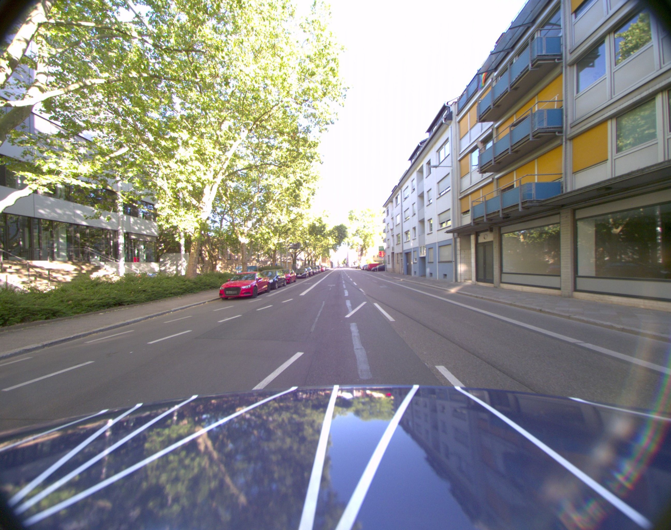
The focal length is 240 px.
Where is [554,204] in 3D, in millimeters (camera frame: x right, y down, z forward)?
(7741, -2255, 8383)

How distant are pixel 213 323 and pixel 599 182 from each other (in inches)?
534

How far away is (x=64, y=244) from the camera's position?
1928 cm

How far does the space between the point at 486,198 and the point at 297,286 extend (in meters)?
14.5

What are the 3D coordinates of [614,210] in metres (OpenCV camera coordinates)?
(8.85, -1.84, 7.52)

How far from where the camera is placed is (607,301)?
775 cm

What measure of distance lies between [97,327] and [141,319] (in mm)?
1131

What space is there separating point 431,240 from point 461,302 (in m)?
13.3

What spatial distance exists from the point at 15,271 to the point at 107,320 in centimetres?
954

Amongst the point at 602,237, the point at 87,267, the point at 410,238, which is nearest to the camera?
the point at 602,237

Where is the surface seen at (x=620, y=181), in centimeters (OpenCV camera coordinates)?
(782, -236, 649)

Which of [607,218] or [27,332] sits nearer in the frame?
[27,332]

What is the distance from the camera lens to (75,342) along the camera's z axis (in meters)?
5.92

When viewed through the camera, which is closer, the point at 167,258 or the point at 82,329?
the point at 82,329

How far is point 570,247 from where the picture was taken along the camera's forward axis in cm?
888

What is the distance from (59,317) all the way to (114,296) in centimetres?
203

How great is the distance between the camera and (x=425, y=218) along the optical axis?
2369 centimetres

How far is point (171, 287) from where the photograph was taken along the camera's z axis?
41.3ft

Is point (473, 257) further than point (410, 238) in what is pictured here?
No

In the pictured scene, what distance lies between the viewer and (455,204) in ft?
57.1

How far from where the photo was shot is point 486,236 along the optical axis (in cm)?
1420

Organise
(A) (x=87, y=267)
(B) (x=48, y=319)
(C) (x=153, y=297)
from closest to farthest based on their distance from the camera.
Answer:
(B) (x=48, y=319)
(C) (x=153, y=297)
(A) (x=87, y=267)

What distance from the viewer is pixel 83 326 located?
7.13 meters
